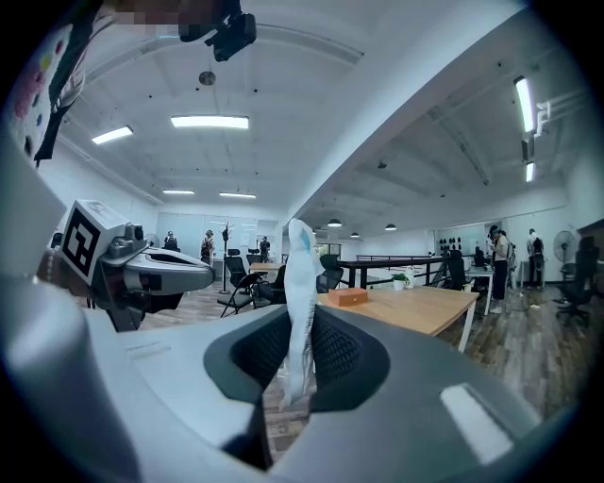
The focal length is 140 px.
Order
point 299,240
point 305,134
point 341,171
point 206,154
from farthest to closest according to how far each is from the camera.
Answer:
point 206,154 → point 305,134 → point 341,171 → point 299,240

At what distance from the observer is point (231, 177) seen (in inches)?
188.14

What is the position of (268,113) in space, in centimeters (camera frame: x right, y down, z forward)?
(-69.9, -249.0, 231.1)

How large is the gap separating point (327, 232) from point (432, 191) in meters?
5.072

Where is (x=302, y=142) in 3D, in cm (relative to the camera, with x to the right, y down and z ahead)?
(-1.4, -235.5, 320.3)

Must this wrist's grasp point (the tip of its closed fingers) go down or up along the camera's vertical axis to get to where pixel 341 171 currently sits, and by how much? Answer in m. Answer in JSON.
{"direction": "up", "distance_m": 0.922}

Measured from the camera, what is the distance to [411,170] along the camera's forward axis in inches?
140.91

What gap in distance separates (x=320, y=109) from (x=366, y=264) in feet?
9.393

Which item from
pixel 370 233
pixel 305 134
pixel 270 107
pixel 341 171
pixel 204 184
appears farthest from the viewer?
pixel 370 233

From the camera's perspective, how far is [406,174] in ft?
12.519

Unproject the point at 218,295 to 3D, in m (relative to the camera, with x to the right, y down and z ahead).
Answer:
(-1.994, 1.403, 2.926)

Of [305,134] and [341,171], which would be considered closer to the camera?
[341,171]

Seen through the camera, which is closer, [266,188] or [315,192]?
[315,192]

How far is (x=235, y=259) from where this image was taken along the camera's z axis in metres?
3.142

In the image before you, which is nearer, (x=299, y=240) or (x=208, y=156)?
(x=299, y=240)

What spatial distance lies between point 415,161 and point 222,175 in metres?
6.379

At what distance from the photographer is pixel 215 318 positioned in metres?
1.818

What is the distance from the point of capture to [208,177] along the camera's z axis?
461.3 cm

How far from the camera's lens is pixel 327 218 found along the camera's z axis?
7347 mm

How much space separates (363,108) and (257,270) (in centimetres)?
290.4

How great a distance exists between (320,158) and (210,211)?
4.945 meters

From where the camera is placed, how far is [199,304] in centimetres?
224.4

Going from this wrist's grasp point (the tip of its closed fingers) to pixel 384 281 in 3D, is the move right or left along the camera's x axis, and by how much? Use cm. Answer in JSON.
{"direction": "right", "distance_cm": 97.9}

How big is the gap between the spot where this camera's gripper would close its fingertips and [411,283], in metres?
1.607

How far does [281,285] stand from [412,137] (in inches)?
159.30

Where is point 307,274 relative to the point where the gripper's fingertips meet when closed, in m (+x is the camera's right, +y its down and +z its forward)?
(0.010, -0.025, -0.005)

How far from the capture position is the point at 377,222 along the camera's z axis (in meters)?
6.781
